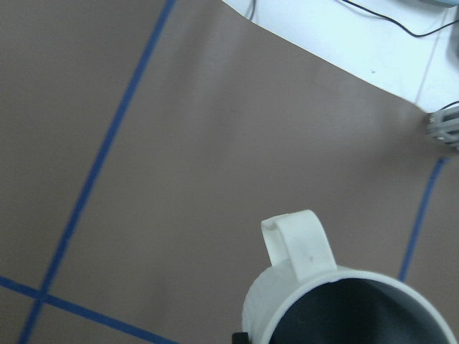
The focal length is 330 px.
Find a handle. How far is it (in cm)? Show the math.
Pixel: (295, 238)
Edge pixels: (287, 214), (308, 276)
Span in the image = sqrt((308 - 287)^2 + (276 - 214)^2) = 65 px
Real span: about 3.0 cm
Depth = focal length * real span / span in the image = 330 * 3.0 / 65 = 15.2 cm
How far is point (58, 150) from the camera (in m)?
0.38
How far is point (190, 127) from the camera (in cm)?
40.3
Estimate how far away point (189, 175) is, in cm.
39.9
